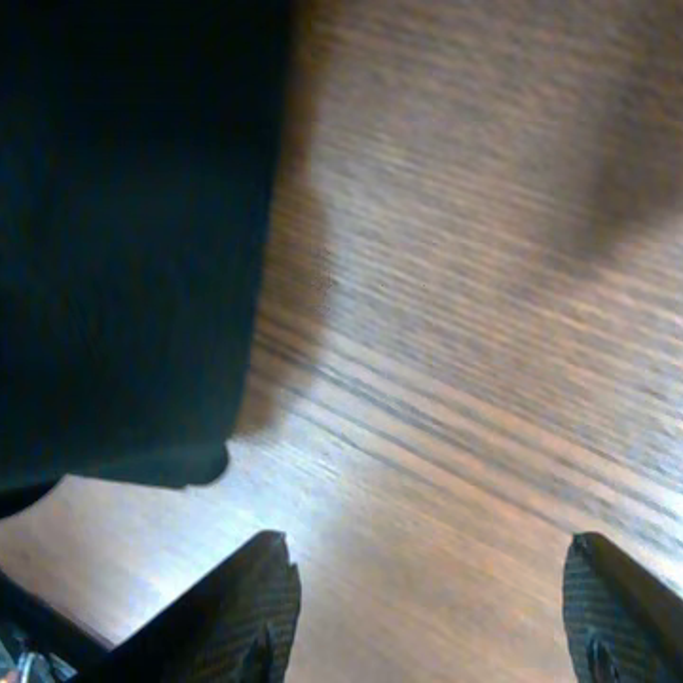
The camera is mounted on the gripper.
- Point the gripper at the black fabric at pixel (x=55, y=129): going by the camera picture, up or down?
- up
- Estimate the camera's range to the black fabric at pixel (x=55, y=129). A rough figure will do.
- about 103 millimetres
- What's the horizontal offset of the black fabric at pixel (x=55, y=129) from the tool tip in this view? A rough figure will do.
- left 62 millimetres
